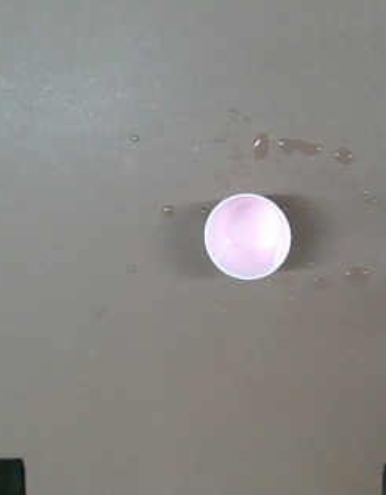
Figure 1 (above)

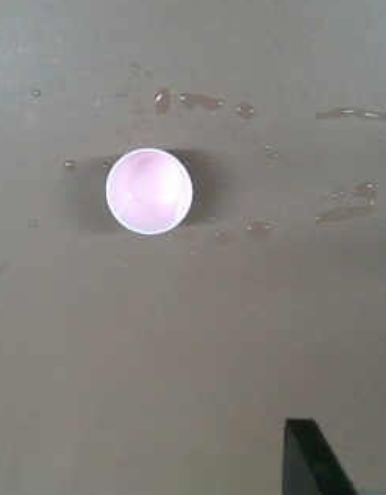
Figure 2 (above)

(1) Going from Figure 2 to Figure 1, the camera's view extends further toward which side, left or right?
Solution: left
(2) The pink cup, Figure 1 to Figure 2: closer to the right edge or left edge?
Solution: left edge
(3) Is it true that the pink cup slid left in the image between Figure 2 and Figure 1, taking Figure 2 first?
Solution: no
